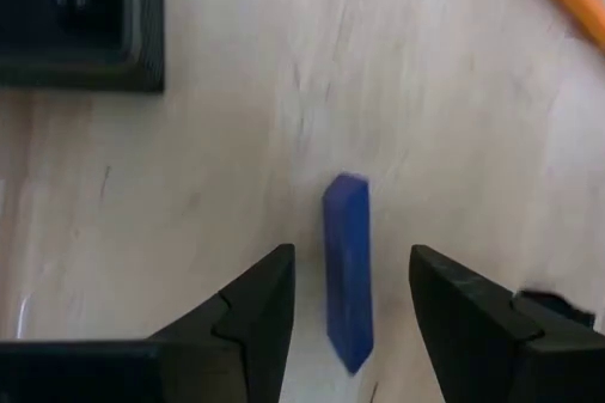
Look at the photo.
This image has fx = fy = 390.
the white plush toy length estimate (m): Not in the image
pixel of the blue block: x=347, y=268
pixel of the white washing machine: Not in the image
